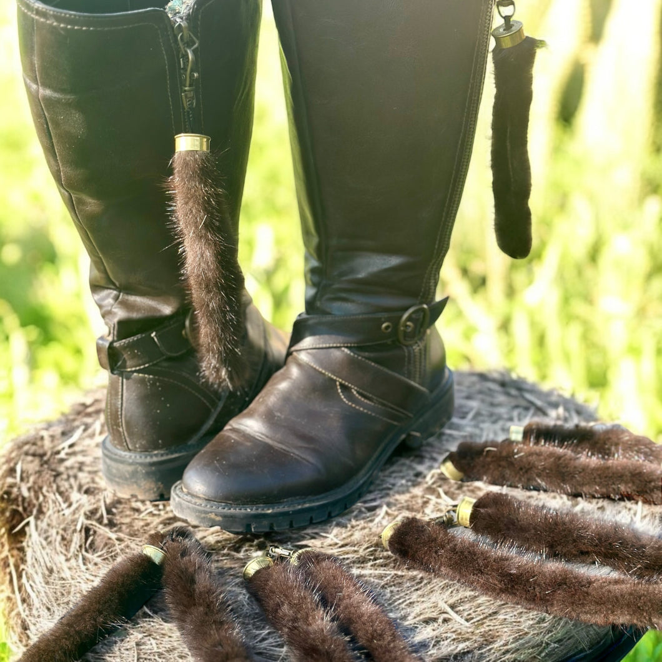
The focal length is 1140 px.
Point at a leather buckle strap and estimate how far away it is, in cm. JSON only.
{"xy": [370, 327], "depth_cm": 92.8}
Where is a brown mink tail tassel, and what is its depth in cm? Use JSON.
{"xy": [208, 258], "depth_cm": 81.6}
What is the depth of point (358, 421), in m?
0.933
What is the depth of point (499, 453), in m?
0.920
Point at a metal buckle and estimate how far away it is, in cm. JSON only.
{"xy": [412, 325], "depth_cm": 94.2}
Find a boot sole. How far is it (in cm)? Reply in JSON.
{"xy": [323, 501], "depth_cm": 89.0}
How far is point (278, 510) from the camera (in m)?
0.870
